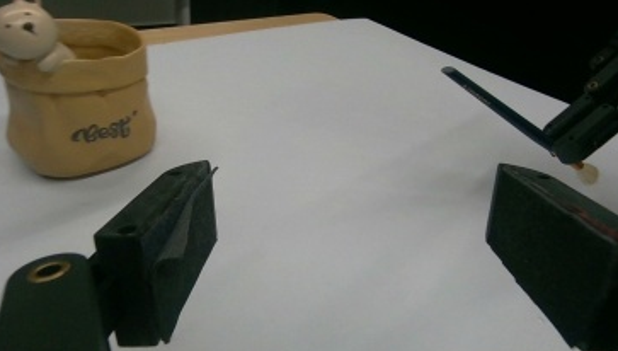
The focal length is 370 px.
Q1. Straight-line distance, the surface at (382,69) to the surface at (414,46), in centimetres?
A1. 14.8 centimetres.

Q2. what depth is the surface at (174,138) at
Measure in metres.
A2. 0.288 metres.

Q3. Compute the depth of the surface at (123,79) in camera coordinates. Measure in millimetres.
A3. 219 millimetres.

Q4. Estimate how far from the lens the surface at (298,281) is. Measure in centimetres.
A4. 20.4 centimetres.

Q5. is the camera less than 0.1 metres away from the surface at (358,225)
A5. No.

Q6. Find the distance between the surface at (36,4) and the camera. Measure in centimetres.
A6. 18.4 centimetres.

